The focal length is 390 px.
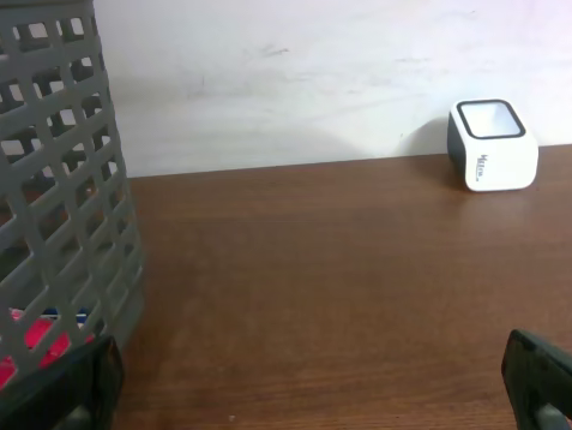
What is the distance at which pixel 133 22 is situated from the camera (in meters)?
0.537

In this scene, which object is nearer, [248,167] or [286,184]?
[286,184]

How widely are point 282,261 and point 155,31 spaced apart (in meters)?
0.369

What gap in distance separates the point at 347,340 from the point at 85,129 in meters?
0.240

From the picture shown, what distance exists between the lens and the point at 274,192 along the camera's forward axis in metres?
0.544

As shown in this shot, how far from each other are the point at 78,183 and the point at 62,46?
3.09 inches

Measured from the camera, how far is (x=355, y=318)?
0.326 meters

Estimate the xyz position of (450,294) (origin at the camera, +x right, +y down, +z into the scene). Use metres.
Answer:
(0.147, 0.071, 0.336)

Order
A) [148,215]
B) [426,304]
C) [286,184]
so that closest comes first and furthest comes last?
1. [426,304]
2. [148,215]
3. [286,184]

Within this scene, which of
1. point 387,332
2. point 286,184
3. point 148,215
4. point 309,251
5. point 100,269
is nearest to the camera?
point 100,269

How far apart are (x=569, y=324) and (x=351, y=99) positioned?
40.2 centimetres

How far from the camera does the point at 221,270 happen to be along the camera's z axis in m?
0.406

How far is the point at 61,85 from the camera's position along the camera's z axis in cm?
25.7

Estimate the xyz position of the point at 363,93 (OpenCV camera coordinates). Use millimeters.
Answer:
(115, -179, 565)

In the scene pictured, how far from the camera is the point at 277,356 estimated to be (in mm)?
303

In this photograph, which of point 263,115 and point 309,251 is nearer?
point 309,251

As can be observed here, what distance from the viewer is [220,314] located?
1.154ft

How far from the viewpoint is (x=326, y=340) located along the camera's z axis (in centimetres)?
31.1

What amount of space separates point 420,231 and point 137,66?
1.473 ft

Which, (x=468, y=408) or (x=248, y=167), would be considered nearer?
(x=468, y=408)

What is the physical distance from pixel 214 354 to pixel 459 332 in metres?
0.196

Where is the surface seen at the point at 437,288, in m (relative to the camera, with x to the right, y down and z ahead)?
(0.138, 0.067, 0.345)

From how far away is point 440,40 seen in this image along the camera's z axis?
523 millimetres
